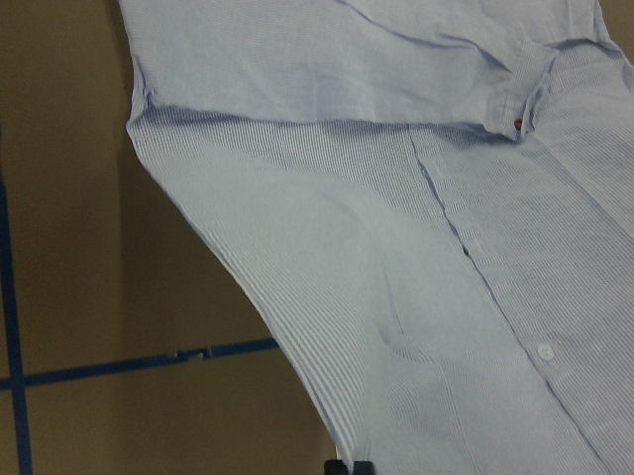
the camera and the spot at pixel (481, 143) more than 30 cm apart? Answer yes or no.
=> yes
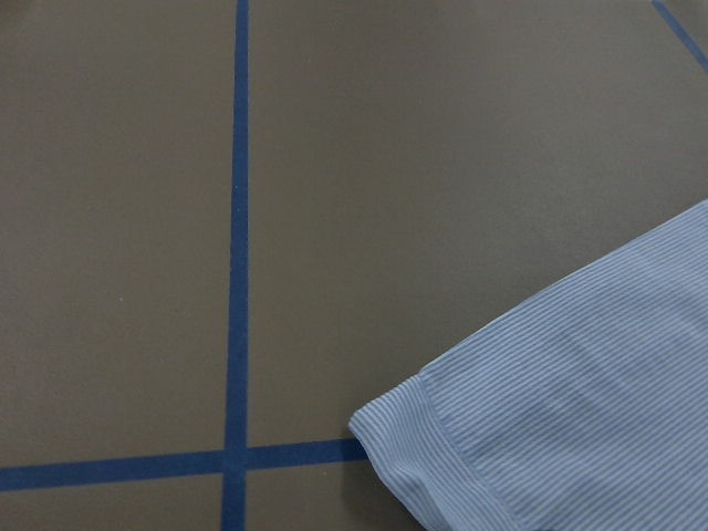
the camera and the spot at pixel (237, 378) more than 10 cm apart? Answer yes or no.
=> yes
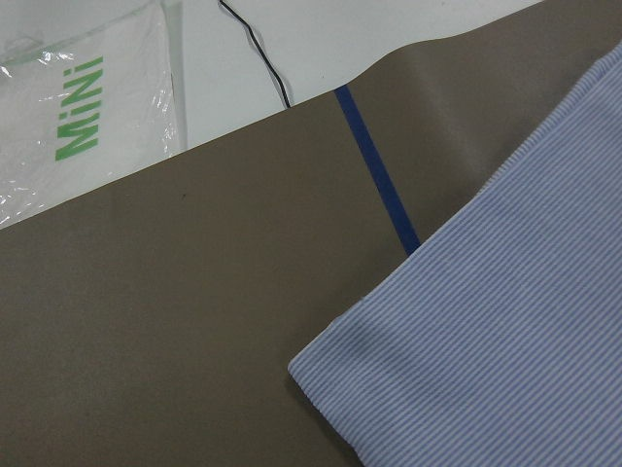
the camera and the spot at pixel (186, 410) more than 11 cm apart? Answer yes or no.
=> yes
